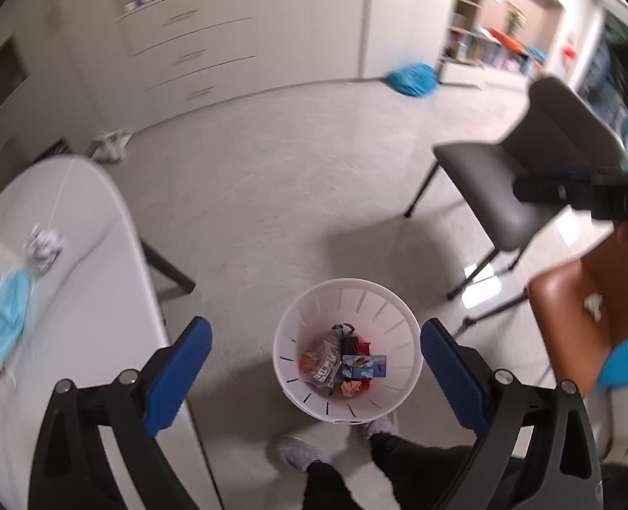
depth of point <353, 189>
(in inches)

49.2

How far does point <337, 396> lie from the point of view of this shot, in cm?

52.0

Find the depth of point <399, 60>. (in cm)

165.4

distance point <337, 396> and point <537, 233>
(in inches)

32.0

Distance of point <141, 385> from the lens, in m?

0.065

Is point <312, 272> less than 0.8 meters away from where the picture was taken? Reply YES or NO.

NO.

